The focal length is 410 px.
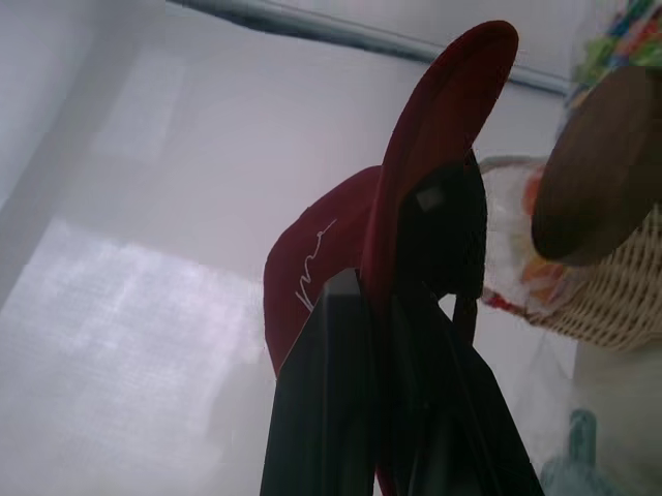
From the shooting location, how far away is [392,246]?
0.082m

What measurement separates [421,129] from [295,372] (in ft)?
0.182

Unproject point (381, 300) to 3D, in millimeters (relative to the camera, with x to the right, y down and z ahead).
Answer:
(10, 10, 79)

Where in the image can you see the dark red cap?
[341,258]

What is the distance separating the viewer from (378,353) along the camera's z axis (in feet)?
0.241

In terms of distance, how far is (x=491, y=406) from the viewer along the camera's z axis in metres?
0.064

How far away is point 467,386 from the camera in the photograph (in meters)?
0.065

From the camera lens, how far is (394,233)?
0.270 ft

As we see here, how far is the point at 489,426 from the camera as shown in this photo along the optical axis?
0.061 meters

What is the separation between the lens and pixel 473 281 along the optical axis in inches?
5.94

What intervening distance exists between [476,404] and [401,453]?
0.015 meters

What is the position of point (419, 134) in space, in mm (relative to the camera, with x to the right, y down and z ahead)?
(18, -24, 84)

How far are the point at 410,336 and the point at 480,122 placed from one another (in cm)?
6.5

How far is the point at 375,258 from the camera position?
81 millimetres
